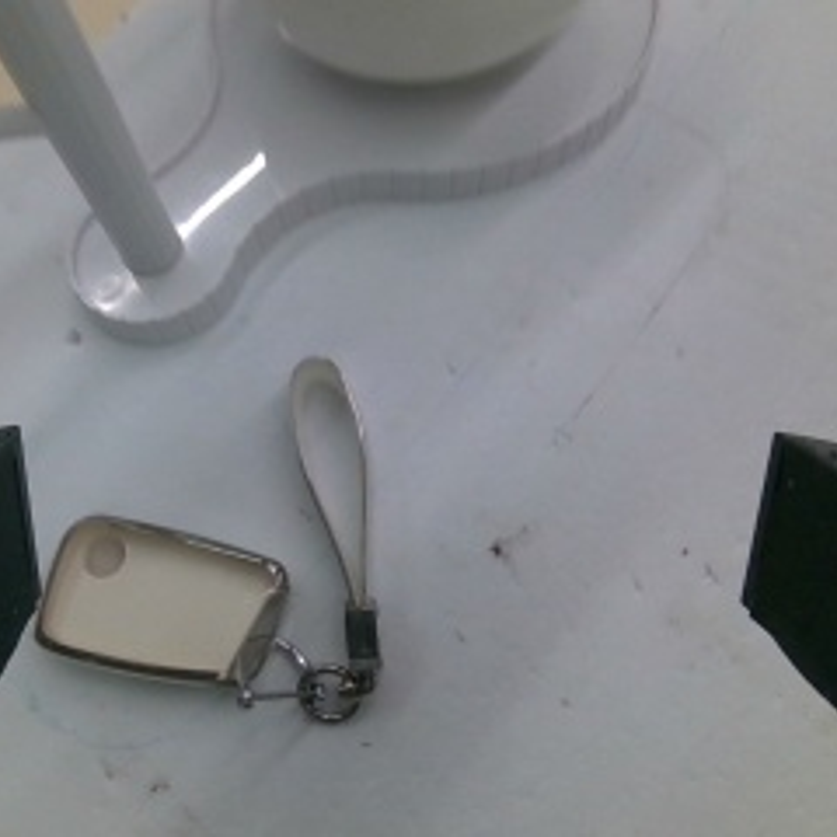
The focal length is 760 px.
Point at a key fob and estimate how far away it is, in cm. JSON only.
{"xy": [162, 605], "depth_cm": 20.8}
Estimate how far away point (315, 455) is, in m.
0.23
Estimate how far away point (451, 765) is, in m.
0.20
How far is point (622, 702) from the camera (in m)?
0.20
